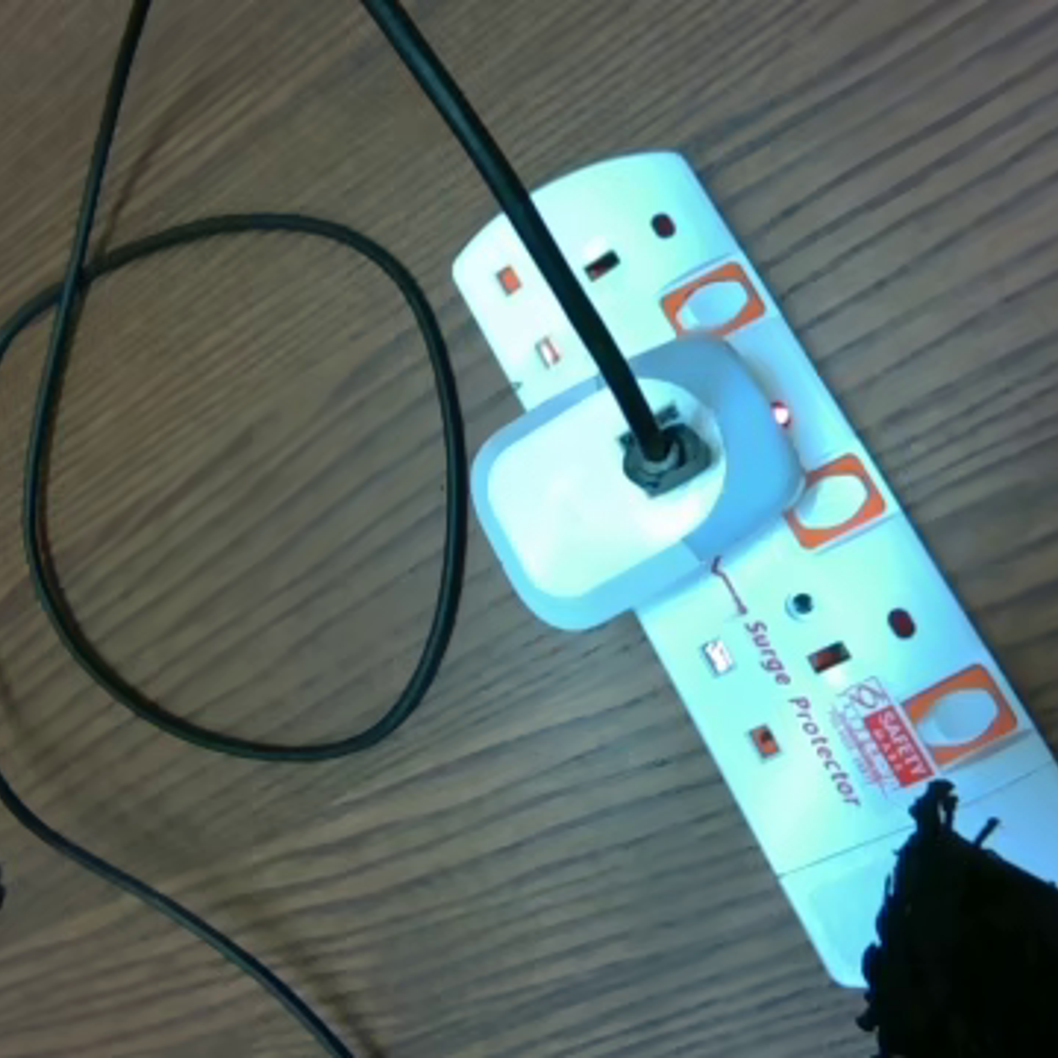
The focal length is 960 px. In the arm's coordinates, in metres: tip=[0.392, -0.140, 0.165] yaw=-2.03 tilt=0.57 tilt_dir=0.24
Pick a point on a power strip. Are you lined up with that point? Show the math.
Power strip: at (841, 686)
Spot straight below the gripper: (667, 668)
Offset right in the image ~ 0.040 m
Offset up in the image ~ -0.002 m
Image right, in the arm's axes = (cos(yaw), sin(yaw)) = (cos(-2.03), sin(-2.03)) = (-0.443, -0.896)
Image up, in the arm's axes = (-sin(yaw), cos(yaw)) = (0.896, -0.443)
Move = offset right * image right + offset up * image up = 0.040 * (-0.443, -0.896) + (-0.002) * (0.896, -0.443) = (-0.020, -0.035) m
Goal = tip + move = (0.392, -0.140) + (-0.020, -0.035) = (0.372, -0.175) m
Distance to move = sqrt((-0.020)**2 + (-0.035)**2) = 0.040 m
Lined up (within 0.02 m)? 0.040 >= 0.02, so no
